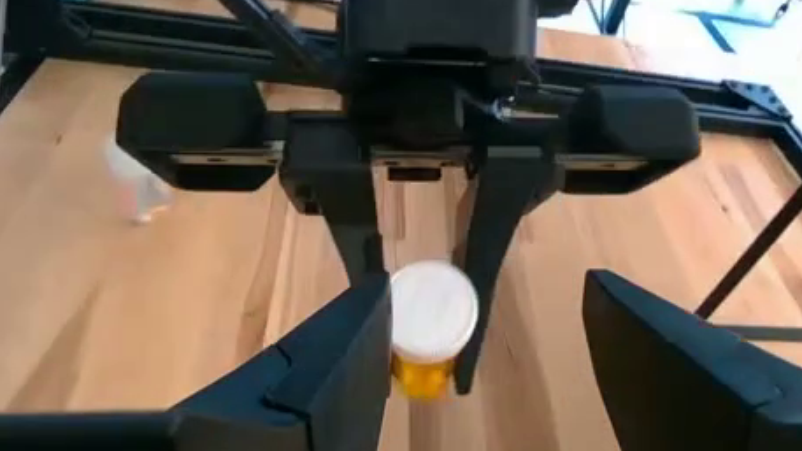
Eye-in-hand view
Q: the move, not forward, that aims the claw at the bottle? (Unit: millimetres) Use signs: + is right and down.
A: [-14, 27]
Q: If the hand keeps moving straight where it points, how far until the fingertips are level with the bottle? (Unit: millimetres)
A: 34
